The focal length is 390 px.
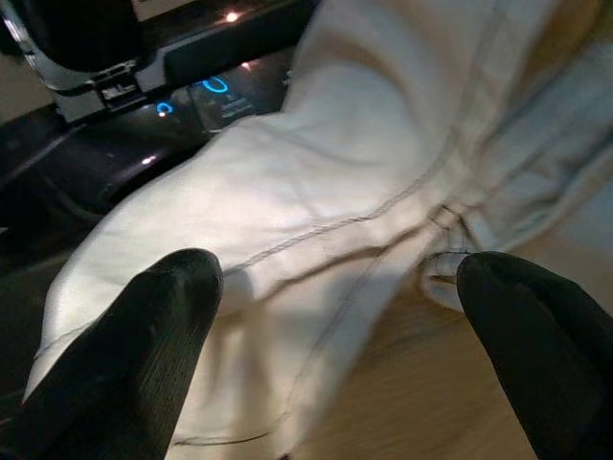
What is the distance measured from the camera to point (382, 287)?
14.5cm

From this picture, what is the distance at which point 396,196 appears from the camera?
0.137 metres

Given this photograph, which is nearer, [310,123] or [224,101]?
[310,123]

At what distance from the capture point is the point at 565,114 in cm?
11.4

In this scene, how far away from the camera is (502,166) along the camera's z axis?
126 mm

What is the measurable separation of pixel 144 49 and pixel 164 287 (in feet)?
1.636

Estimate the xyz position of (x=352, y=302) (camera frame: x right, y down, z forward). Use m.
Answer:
(0.016, 0.026, 0.143)

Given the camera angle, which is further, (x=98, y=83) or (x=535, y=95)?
(x=98, y=83)

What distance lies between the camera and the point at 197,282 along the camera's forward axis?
88 millimetres

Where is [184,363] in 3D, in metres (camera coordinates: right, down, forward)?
(-0.027, 0.028, 0.082)

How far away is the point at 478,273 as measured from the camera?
93 millimetres

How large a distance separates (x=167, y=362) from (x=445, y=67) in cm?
11.7

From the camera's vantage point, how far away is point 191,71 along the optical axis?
50.3 cm

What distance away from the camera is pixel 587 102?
111mm

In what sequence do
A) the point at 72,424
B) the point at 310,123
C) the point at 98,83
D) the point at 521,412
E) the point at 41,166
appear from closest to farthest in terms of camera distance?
the point at 72,424, the point at 521,412, the point at 310,123, the point at 41,166, the point at 98,83

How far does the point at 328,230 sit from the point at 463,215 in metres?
0.049

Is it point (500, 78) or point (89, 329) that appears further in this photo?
point (500, 78)

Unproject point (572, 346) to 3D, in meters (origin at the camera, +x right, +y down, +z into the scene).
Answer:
(0.042, 0.018, 0.062)

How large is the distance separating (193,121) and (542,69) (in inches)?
19.39

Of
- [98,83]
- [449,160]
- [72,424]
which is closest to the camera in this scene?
[72,424]

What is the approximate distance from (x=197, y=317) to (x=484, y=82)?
105mm

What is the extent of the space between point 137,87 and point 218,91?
0.102m

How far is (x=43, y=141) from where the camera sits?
0.411 metres
